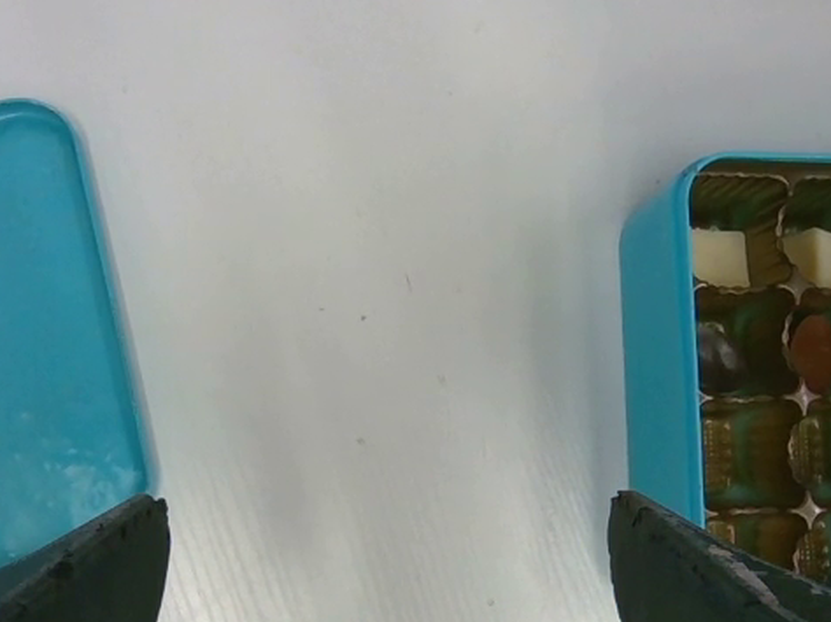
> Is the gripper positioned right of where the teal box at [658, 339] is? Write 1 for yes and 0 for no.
0
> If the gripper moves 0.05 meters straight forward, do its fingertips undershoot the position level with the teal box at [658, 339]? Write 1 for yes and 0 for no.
1
